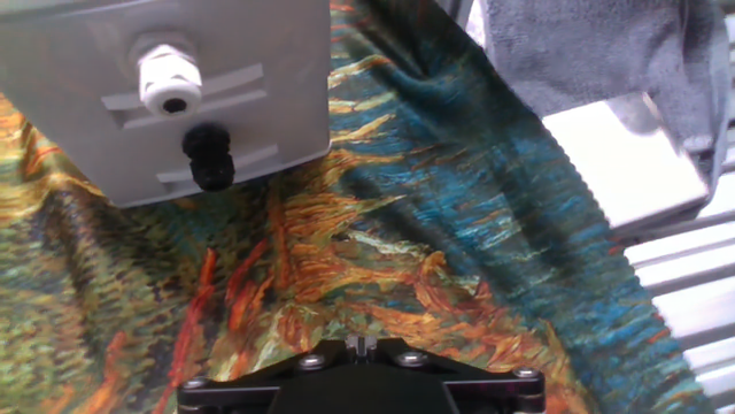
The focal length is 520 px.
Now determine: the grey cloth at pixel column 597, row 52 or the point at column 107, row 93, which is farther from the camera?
grey cloth at pixel column 597, row 52
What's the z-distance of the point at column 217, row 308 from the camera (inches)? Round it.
14
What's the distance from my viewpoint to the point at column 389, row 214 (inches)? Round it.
15
